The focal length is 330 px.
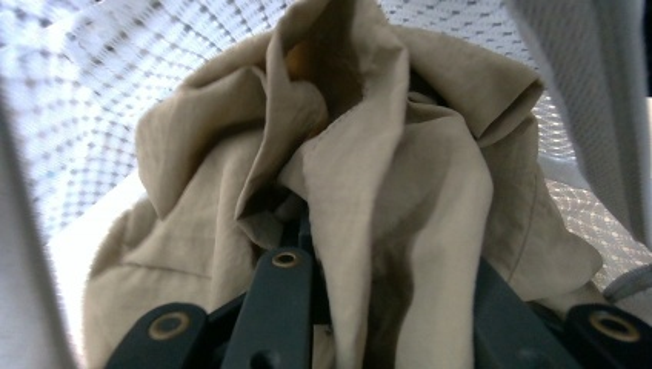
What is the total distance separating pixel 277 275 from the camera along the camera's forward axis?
0.069 metres

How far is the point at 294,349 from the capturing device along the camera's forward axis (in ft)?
0.167

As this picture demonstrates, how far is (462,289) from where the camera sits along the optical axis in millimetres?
62

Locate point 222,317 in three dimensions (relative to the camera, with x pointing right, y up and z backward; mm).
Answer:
(-20, -26, -65)

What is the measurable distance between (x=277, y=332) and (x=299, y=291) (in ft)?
0.037

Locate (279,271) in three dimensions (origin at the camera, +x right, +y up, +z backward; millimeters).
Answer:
(-10, -18, -70)

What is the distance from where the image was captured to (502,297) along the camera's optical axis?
6.2cm

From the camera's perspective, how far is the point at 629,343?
0.053 metres

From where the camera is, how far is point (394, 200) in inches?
3.02

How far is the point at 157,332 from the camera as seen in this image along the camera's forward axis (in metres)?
0.057

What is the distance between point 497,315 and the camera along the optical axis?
5.8cm

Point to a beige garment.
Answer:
(346, 176)

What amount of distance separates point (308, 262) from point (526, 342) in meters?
0.042

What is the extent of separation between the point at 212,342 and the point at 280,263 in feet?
0.066
